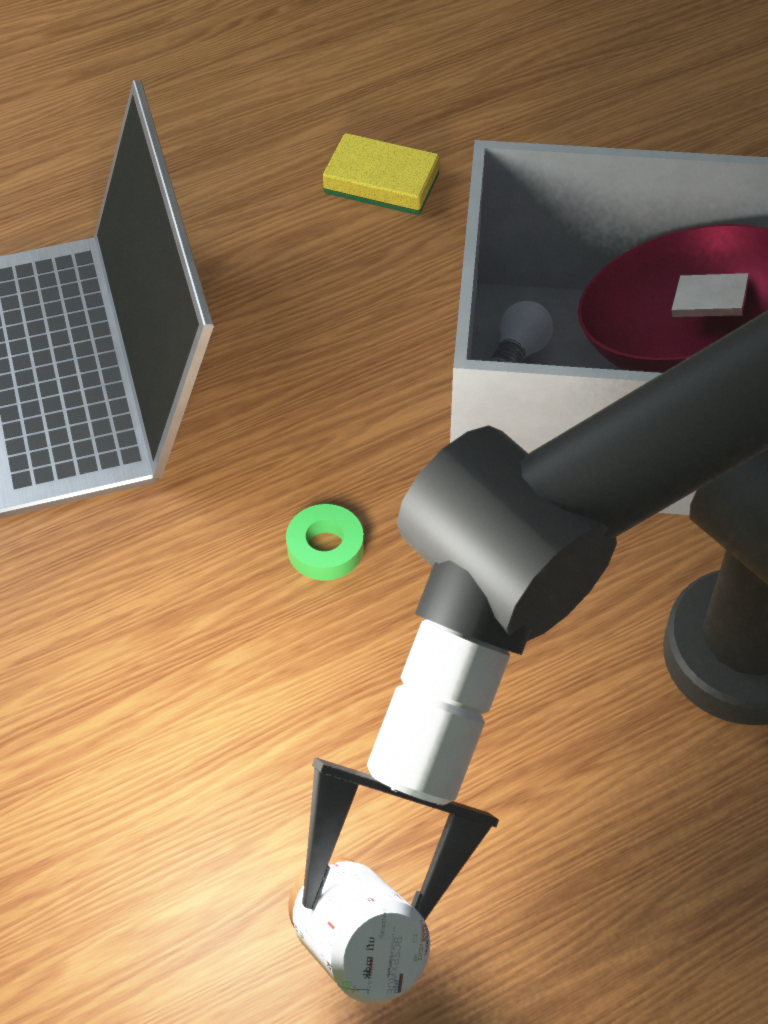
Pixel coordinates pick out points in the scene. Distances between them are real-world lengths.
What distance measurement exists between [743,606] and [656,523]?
0.654 ft

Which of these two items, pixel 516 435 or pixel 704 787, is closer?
pixel 704 787

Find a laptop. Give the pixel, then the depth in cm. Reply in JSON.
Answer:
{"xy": [101, 339], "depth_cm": 141.7}

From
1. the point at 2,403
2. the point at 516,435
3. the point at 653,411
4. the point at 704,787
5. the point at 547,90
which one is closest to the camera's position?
the point at 653,411

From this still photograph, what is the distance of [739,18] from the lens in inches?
66.84

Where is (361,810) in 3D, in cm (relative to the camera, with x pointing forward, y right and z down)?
(116.0, -1.7, 22.4)

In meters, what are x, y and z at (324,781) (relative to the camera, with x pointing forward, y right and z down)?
(0.973, -0.038, 0.170)

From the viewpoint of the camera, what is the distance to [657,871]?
113.0 cm

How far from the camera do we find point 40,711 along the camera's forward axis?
1.21 m

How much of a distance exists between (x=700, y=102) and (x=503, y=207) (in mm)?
359

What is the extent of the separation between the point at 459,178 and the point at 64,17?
50.3 cm

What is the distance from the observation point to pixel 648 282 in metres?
1.38

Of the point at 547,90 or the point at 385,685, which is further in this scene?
the point at 547,90

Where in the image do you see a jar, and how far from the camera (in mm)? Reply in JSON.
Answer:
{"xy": [362, 933], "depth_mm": 945}

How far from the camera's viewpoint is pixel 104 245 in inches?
57.46

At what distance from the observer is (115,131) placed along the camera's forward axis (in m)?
1.60

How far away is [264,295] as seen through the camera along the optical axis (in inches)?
57.67

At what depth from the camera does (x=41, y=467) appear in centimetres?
133.4

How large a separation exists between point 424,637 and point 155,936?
316 mm
